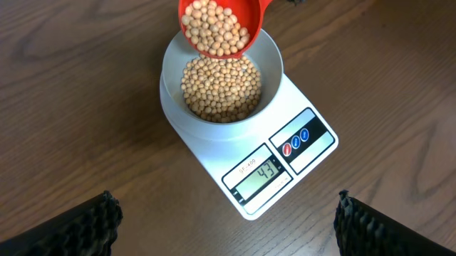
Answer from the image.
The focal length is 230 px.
* **sideways and up-down TCP shift to the scoop located at column 247, row 18 (cm; positive means right and down):** [1.4, -7.0]
* **the scale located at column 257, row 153 fingertip range (cm):** 18.1
* **the display located at column 266, row 171 left-right relation to gripper:** right
